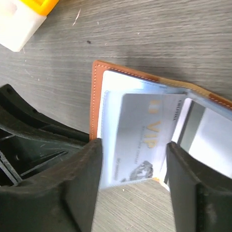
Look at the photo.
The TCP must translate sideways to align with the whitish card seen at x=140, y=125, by 4 mm right.
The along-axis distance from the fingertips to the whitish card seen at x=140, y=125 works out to 15 mm.
